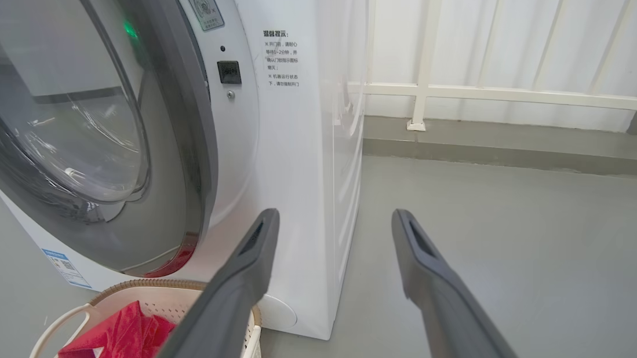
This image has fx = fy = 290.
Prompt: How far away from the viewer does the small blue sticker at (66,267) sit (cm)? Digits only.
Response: 58.6

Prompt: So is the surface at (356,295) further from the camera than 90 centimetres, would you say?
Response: nope

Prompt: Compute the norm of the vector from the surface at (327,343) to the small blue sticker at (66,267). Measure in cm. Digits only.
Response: 56.7

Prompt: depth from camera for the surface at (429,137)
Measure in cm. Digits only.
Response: 114.8

